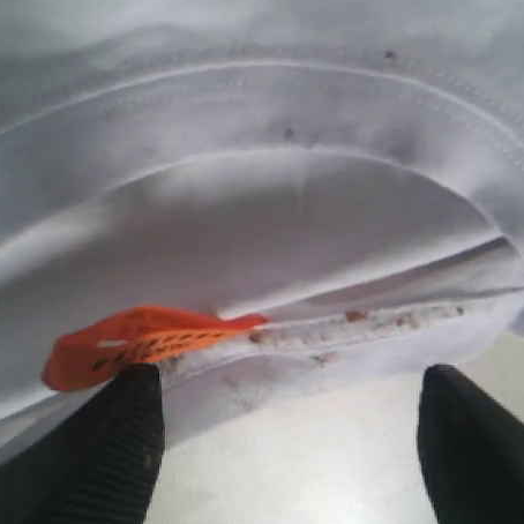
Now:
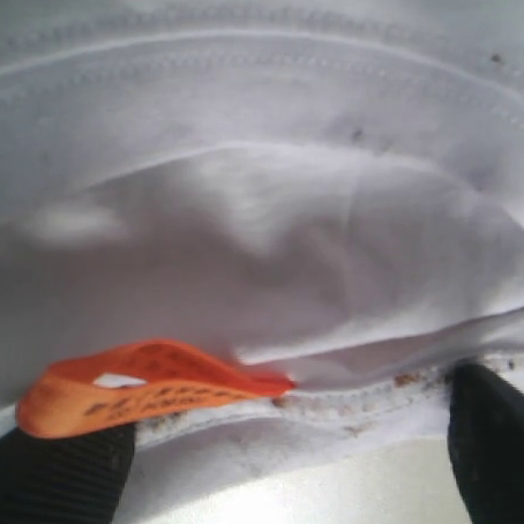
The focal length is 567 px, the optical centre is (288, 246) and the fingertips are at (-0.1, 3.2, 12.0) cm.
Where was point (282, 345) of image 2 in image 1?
[253, 299]
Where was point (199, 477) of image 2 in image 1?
[201, 415]
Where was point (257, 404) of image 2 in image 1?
[238, 343]
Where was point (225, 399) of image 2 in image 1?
[208, 340]
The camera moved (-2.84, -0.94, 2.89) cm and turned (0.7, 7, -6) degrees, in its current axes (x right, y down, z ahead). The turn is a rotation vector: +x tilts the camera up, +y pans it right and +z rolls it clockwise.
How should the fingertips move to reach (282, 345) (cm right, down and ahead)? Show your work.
Same point in image 1: (253, 299)
Lens distortion: small
With the camera's turn undone = (253, 299) rotated by (-0.7, -7, 6) degrees = (177, 299)
Parallax in x = 177 − 282 = -105 px
Pixels from centre = 177 − 288 = -111 px
Depth = (focal length × move right − pixels from centre × move ahead) / parallax = (567 × (-2.84) − (-111) × 2.89) / (-105) = (-1610.28 − (-320.79)) / (-105) = -1289.49 / (-105) = 12.3 cm
Right of the camera = (x − centre x) × depth / focal length = (282 − 288) × 12.3 / 567 = -0.1 cm
Down from the camera = (y − centre y) × depth / focal length = (345 − 246) × 12.3 / 567 = 2.1 cm
From the fingertips = (right, down, depth) − fingertips = (-0.1, 2.1, 12.3) − (-0.1, 3.2, 12.0) = (0.0, -1.1, 0.3) cm
Between the fingers? maybe
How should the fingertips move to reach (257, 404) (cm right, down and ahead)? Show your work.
Same point in image 1: (238, 343)
Lens distortion: small
With the camera's turn undone = (238, 343) rotated by (-0.7, -7, 6) degrees = (156, 343)
Parallax in x = 156 − 257 = -101 px
Pixels from centre = 156 − 288 = -132 px
Depth = (focal length × move right − pixels from centre × move ahead) / parallax = (567 × (-2.84) − (-132) × 2.89) / (-101) = (-1610.28 − (-381.48)) / (-101) = -1228.8 / (-101) = 12.2 cm
Right of the camera = (x − centre x) × depth / focal length = (257 − 288) × 12.2 / 567 = -0.7 cm
Down from the camera = (y − centre y) × depth / focal length = (404 − 246) × 12.2 / 567 = 3.4 cm
From the fingertips = (right, down, depth) − fingertips = (-0.7, 3.4, 12.2) − (-0.1, 3.2, 12.0) = (-0.6, 0.2, 0.2) cm
Between the fingers? yes
